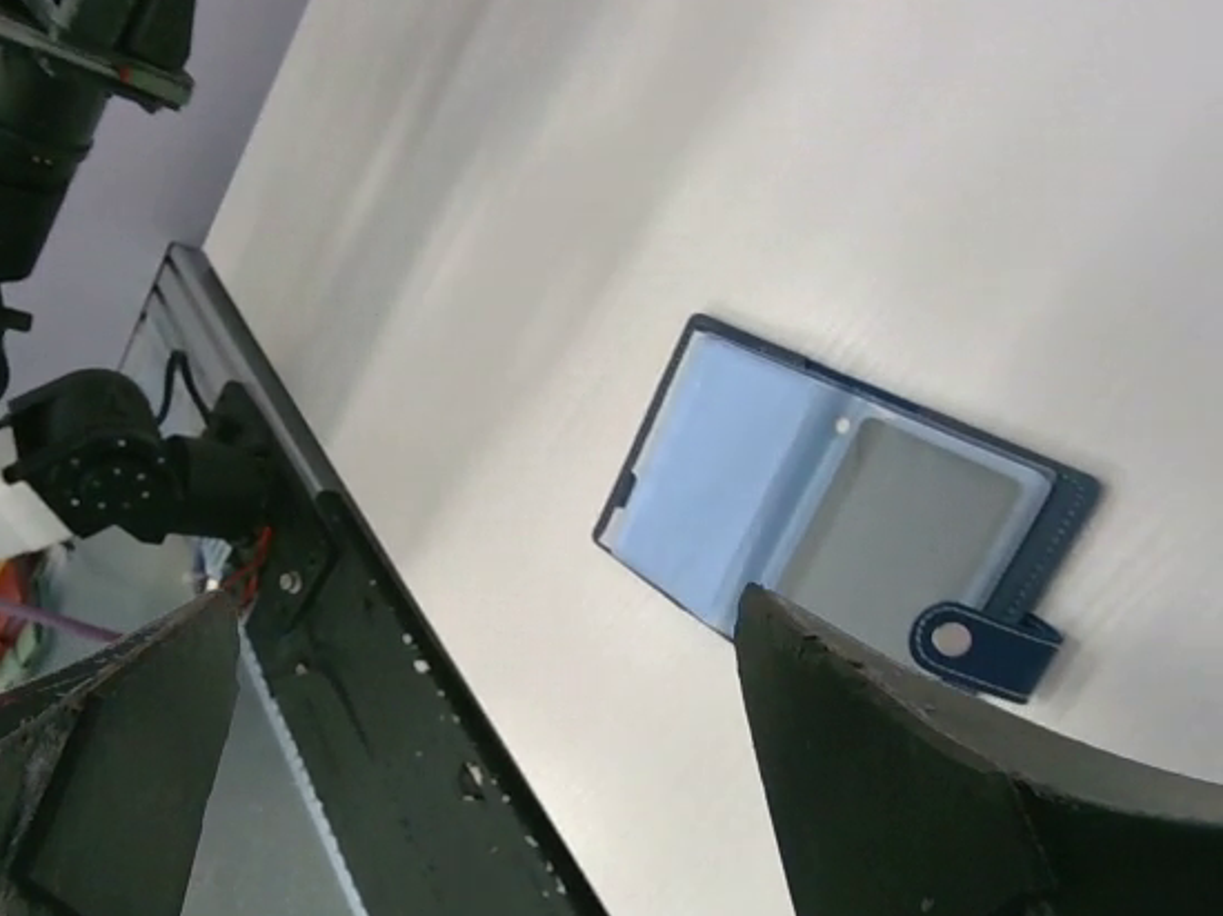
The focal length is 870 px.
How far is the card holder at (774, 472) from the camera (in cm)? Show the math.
Real span ≈ 15.3 cm
Edge pixels: (636, 441), (1030, 606)
Apparent span = sqrt((1030 - 636)^2 + (606 - 441)^2) = 427 px
Distance = focal length * real span / apparent span = 870 * 15.3 / 427 = 31.2 cm
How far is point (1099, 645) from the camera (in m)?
0.24
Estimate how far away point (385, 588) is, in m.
0.48
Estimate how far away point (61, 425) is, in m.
0.47
